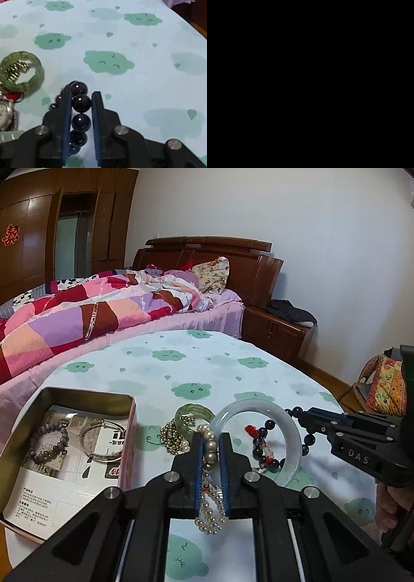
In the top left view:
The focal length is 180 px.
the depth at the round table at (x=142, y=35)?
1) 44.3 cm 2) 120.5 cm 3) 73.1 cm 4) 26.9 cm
4) 26.9 cm

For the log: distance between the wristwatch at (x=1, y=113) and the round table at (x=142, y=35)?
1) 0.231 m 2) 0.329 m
1) 0.231 m

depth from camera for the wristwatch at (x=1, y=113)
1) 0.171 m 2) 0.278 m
1) 0.171 m

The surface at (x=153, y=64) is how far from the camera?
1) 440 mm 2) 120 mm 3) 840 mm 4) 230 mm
4) 230 mm

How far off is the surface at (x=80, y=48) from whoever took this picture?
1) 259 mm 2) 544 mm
1) 259 mm

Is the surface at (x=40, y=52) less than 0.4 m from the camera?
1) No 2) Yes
2) Yes

